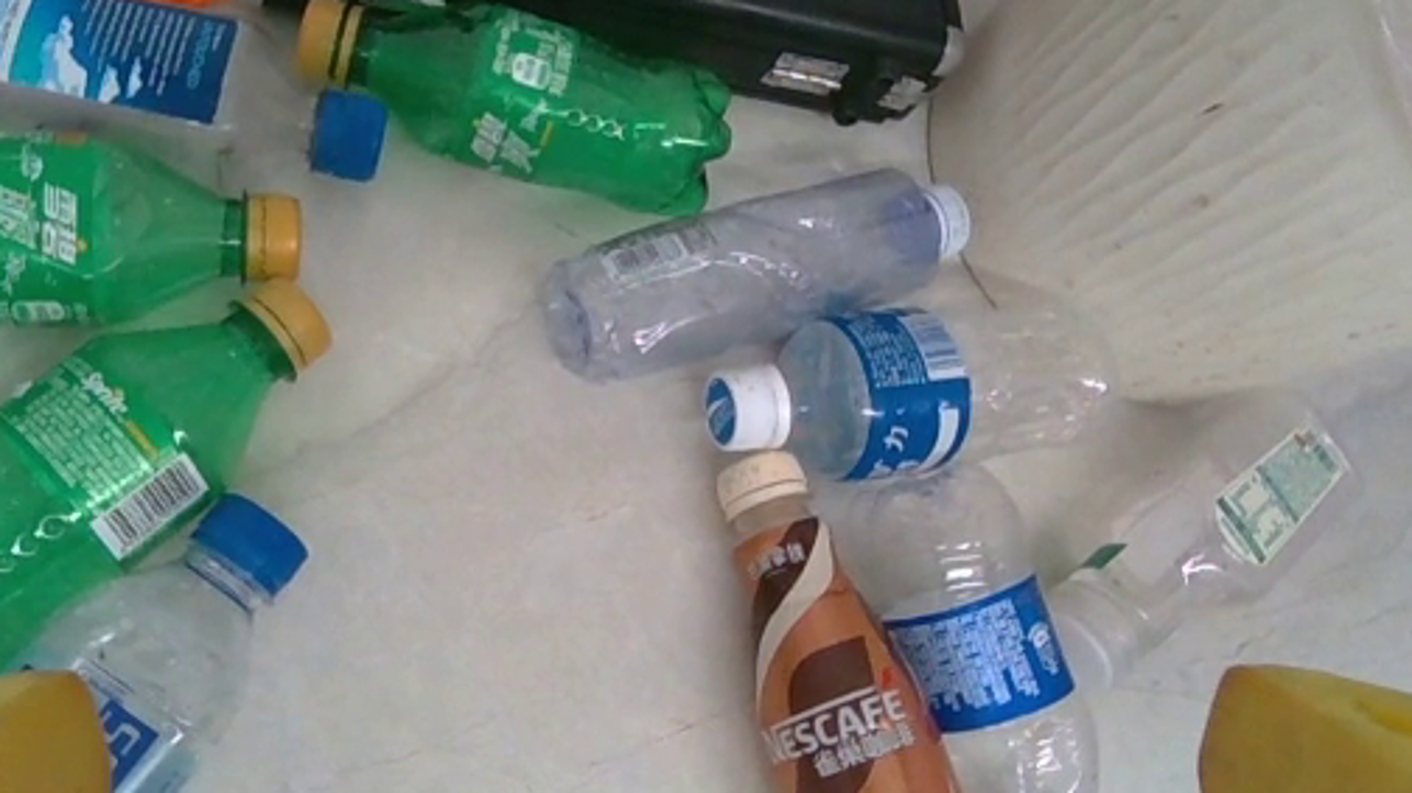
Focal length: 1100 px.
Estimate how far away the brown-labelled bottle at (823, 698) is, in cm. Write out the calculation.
Physical size ≈ 5.2 cm
Edge pixels: (758, 725), (904, 666)
Apparent size = √((904 − 758)² + (725 − 666)²) = 157 px
Distance from the camera = focal length × physical size ÷ apparent size = 1100 × 5.2 ÷ 157 = 36.4 cm
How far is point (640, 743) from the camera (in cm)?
38.0
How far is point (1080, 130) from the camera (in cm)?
42.3
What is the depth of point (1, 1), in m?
0.343
